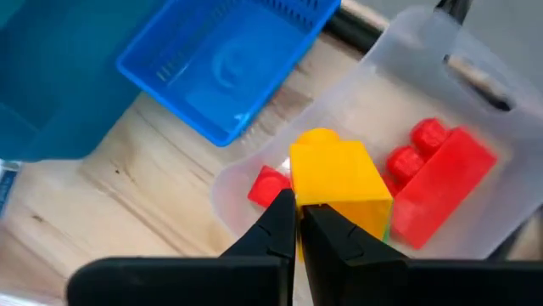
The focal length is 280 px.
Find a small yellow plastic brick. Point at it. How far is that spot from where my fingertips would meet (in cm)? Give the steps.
Where the fingertips would meet: pixel (298, 201), depth ~ 10.9 cm
Small yellow plastic brick: pixel (340, 180), depth ~ 9.9 cm
Forward = object depth - fingertip depth = 9.9 - 10.9 = -1.0 cm
Right of the fingertips ~ 1.4 cm
Down from the fingertips ~ -0.9 cm
Distance = sqrt(forward**2 + right**2 + down**2) = sqrt((-1.0)**2 + 1.4**2 + (-0.9)**2) = 1.9 cm
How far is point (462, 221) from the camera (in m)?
0.203
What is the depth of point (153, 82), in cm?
23.2
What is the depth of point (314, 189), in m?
0.096
